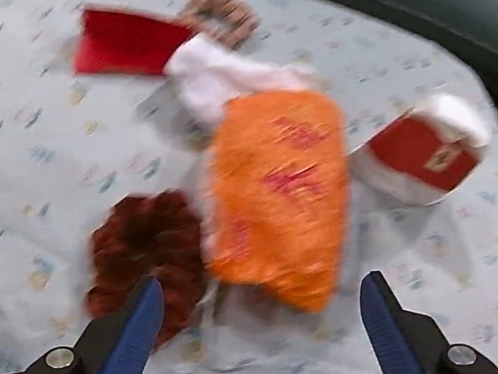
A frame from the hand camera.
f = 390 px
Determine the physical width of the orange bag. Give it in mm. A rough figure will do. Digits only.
78

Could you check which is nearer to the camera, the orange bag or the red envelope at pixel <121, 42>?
orange bag

